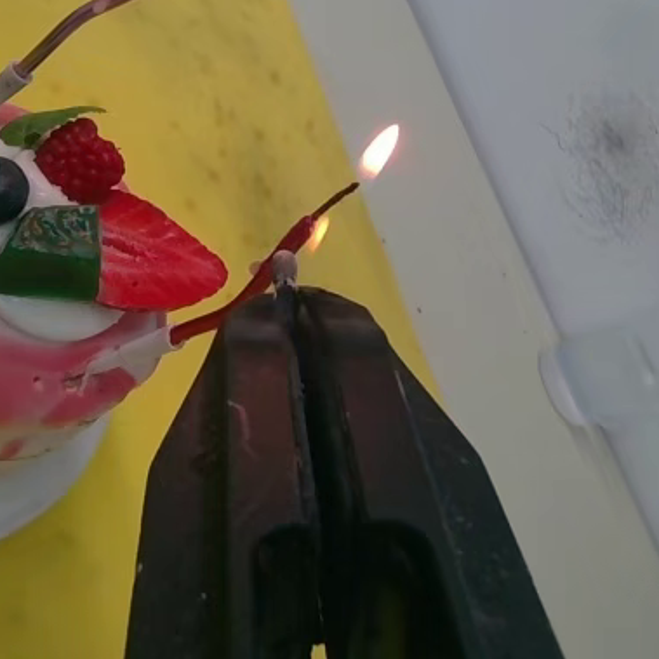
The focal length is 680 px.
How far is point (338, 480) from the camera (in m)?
0.065
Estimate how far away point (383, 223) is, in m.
0.454
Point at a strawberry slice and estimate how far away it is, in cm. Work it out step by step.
Position in the image: (155, 266)
Edges: (100, 249), (210, 251)
Apparent size = √((210 - 100)² + (251 - 249)²) = 110 px
Physical size ≈ 2.4 cm
Distance from the camera = focal length · physical size / apparent size = 680 · 2.4 / 110 = 14.8 cm
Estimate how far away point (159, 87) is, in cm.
32.4
